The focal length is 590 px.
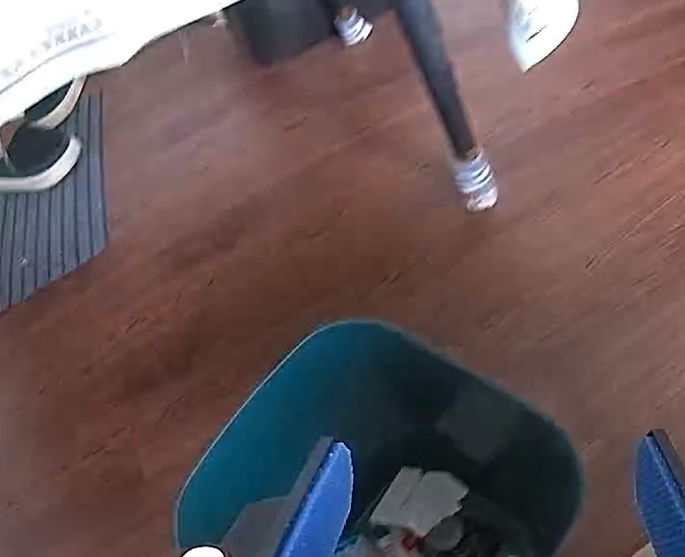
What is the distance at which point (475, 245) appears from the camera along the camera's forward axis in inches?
30.99

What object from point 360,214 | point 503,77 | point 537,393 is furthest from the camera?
point 503,77

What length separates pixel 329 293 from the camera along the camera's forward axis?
0.801 m

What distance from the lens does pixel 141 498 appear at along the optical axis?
702mm

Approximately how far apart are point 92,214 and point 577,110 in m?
0.885

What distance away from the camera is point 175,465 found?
2.343ft

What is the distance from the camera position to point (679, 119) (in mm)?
832

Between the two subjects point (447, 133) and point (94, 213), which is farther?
point (94, 213)

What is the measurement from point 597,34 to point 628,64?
11.3 cm

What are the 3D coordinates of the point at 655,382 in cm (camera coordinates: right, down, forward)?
(35.8, 12.2, 60.8)

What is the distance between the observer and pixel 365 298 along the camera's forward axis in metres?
0.781

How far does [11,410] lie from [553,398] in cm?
82.2

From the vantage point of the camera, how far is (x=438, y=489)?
553 mm

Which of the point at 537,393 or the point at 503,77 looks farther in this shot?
the point at 503,77

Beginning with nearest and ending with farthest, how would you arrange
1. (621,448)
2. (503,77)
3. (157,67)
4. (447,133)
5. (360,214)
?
(621,448) → (447,133) → (360,214) → (503,77) → (157,67)

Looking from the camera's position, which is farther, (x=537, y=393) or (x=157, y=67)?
(x=157, y=67)

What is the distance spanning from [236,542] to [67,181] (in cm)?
120.5

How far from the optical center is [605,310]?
678 mm

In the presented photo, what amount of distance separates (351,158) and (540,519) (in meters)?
0.639

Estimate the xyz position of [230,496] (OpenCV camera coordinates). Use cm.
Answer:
(-9.1, 16.2, 42.4)

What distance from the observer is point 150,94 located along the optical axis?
4.054ft

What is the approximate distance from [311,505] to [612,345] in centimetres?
64.3

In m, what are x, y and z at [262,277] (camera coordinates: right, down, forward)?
(-0.116, -0.002, 0.848)
